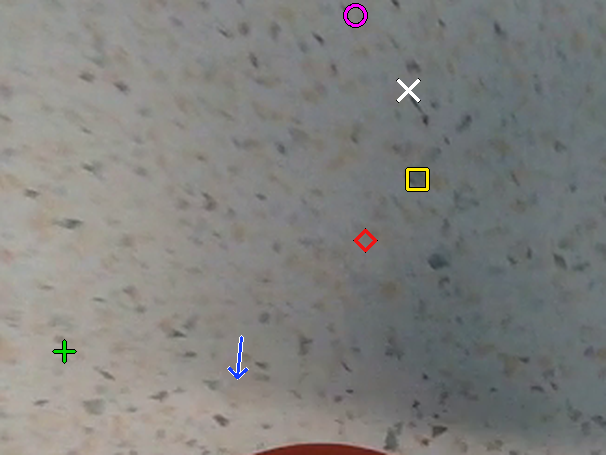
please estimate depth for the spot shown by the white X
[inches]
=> 5.9
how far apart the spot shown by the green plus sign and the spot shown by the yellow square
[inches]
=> 3.2
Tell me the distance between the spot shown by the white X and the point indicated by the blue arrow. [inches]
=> 2.7
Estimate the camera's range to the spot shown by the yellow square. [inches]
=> 5.8
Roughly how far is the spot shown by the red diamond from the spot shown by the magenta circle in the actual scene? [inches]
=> 1.8
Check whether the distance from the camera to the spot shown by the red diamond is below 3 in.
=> No
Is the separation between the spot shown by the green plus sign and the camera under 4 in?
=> No
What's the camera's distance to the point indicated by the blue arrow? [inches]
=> 5.8
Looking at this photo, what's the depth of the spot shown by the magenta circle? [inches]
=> 6.0
